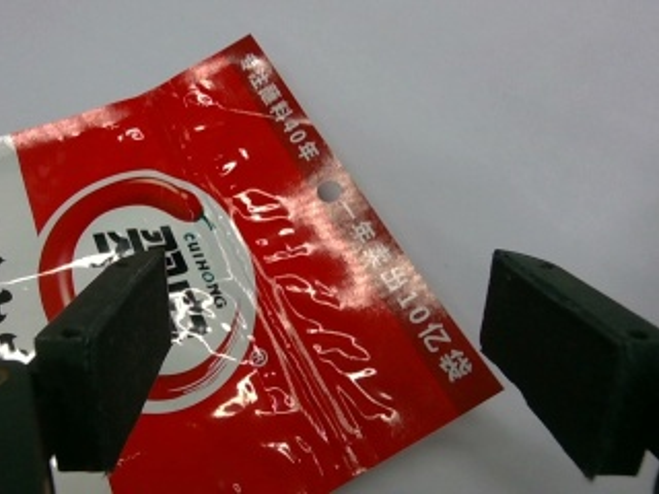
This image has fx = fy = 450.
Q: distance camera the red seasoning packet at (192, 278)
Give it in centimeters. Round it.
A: Roughly 14 cm
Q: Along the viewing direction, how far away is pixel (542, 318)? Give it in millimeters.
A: Roughly 82 mm
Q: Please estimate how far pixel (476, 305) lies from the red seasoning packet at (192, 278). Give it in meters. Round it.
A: Roughly 0.09 m
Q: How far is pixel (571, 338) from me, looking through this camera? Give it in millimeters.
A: Roughly 75 mm
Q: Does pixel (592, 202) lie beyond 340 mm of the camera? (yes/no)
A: No
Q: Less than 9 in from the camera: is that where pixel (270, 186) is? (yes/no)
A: Yes
